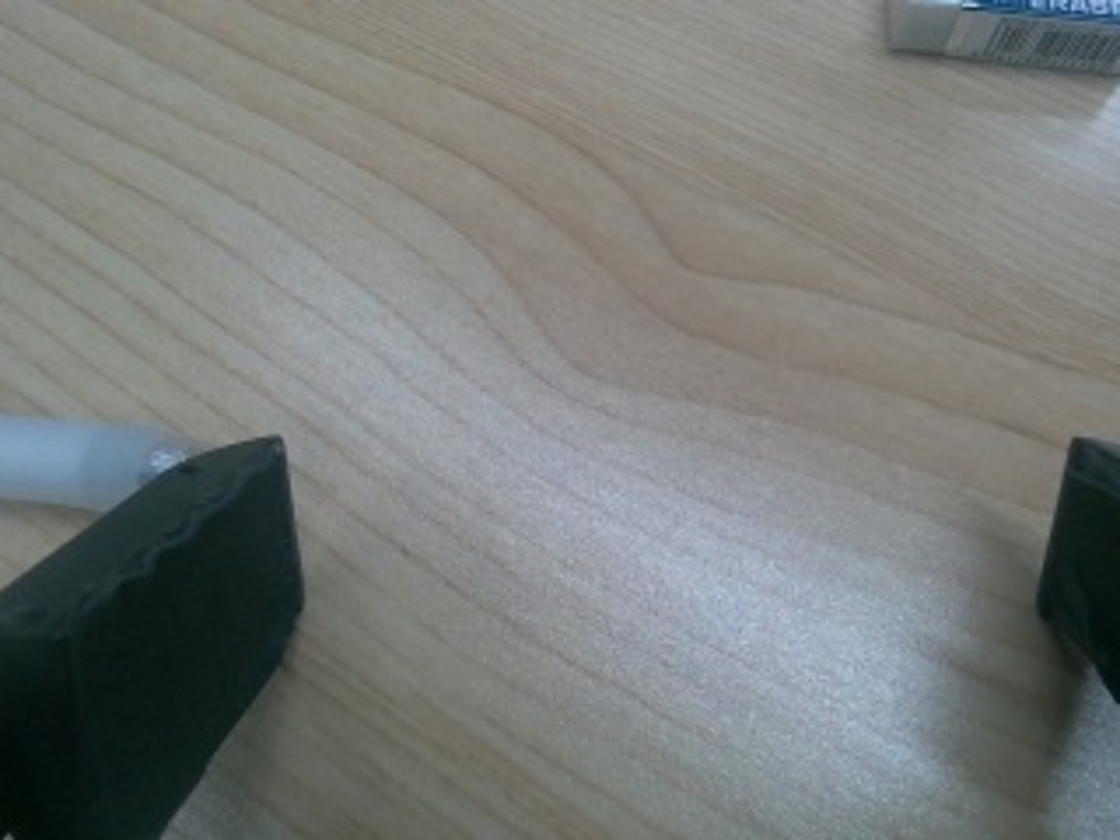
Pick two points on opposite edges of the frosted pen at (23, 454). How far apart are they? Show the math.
Physical size ≈ 1.0 cm
Edge pixels: (19, 499), (27, 419)
Size in pixels = √((27 - 19)² + (499 - 419)²) = 80 px
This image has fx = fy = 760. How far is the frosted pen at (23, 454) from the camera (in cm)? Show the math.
Depth = focal length × physical size / size in pixels = 760 × 1.0 / 80 = 9.5 cm
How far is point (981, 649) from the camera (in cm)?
9.4
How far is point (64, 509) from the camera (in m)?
0.102
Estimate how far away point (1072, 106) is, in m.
0.136
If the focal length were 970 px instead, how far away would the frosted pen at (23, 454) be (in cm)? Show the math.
Depth = focal length × physical size / size in pixels = 970 × 1.0 / 80 = 12.1 cm
